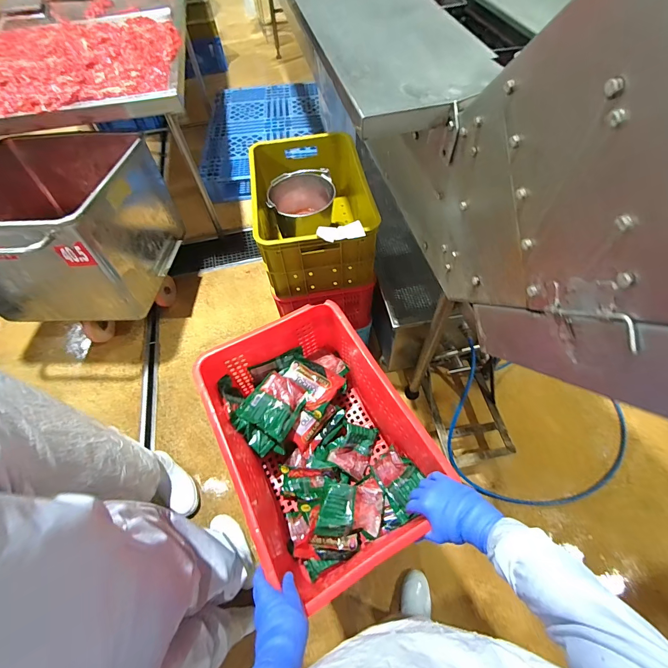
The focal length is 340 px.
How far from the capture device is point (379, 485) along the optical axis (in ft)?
2.618

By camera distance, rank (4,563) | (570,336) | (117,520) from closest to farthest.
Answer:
(4,563), (570,336), (117,520)

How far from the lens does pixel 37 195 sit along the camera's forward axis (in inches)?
58.28

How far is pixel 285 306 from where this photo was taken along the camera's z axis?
1154 millimetres

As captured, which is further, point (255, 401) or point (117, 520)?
point (255, 401)

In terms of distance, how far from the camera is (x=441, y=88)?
1.999 feet

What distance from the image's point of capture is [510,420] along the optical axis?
137.5 cm

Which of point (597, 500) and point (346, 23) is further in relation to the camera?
point (597, 500)

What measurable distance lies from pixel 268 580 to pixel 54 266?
47.89 inches

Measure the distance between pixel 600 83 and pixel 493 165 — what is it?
19.4 cm

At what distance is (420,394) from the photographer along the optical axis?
1.423 m

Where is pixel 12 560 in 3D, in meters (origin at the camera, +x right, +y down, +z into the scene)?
(-0.262, 0.184, 0.275)

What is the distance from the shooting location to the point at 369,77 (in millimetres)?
637

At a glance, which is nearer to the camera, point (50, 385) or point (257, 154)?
point (257, 154)

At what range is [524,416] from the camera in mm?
1384

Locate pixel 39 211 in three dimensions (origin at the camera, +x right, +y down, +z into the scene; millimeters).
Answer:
(-1303, -544, 1496)

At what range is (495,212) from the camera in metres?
0.543

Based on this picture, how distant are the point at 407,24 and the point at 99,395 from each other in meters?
1.673

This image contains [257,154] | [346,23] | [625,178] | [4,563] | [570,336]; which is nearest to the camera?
[4,563]

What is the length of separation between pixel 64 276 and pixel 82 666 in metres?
1.236

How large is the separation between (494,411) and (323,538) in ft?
2.904

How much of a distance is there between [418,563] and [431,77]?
1.389m

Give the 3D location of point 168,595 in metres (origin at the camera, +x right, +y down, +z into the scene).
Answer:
(-0.250, 0.394, 0.509)
